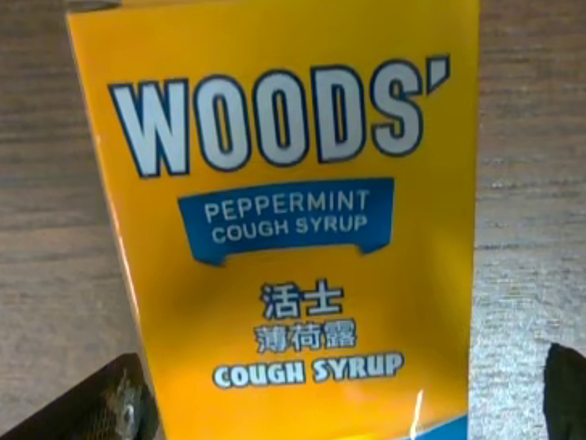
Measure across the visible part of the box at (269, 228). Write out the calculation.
True size: about 5.4 cm
Endpoints: (115, 228), (472, 228)
Size in the image = 472 - 115 = 357 px
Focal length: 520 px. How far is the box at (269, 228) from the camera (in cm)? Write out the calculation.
Depth = focal length * true size / size in the image = 520 * 5.4 / 357 = 7.9 cm
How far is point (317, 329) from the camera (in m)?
0.085
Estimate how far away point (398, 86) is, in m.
0.073
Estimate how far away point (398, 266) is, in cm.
8.2
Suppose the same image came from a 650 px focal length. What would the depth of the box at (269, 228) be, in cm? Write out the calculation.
Depth = focal length * true size / size in the image = 650 * 5.4 / 357 = 9.8 cm
